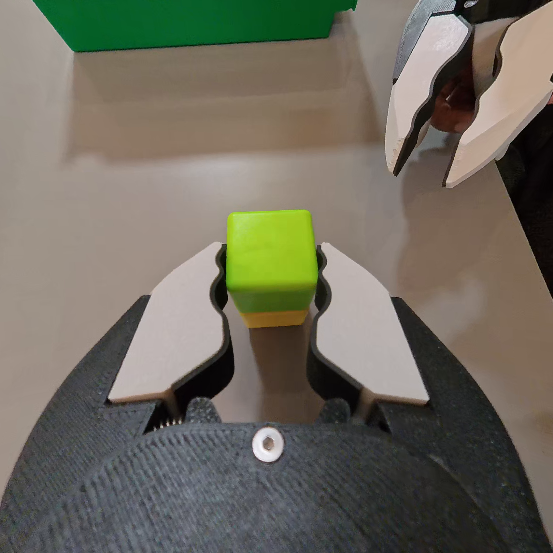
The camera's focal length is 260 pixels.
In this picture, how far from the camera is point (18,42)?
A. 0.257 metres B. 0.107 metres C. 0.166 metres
A
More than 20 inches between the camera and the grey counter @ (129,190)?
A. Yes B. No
B
